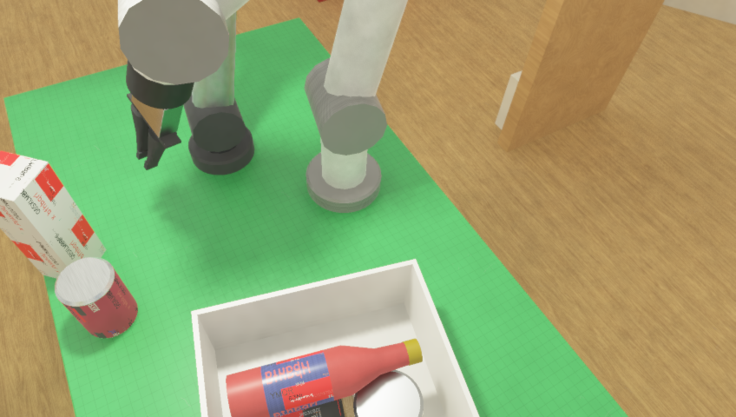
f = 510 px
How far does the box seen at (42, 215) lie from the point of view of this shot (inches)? 26.7
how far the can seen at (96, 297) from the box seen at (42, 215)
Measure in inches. 5.2
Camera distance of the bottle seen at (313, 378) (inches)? 23.2
